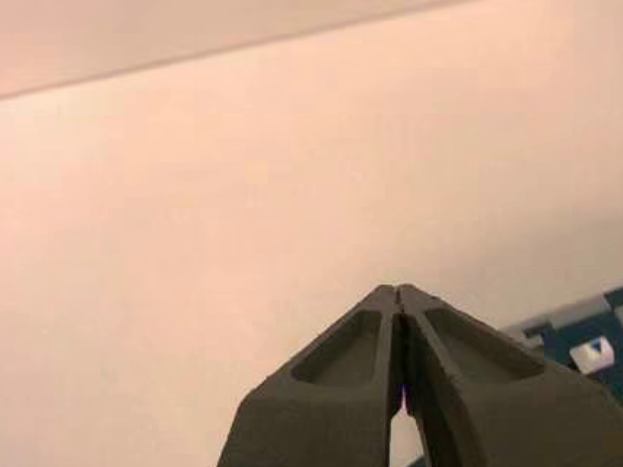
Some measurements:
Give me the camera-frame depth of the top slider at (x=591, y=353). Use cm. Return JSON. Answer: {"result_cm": 32.5}
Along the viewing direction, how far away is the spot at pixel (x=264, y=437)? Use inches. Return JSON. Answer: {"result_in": 3.0}
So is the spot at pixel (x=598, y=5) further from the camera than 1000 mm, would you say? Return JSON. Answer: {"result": false}
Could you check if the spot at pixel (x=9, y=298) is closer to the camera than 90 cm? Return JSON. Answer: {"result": true}
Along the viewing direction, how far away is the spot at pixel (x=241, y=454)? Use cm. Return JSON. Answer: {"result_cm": 7.5}
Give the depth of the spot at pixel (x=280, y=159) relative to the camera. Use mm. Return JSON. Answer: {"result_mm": 529}
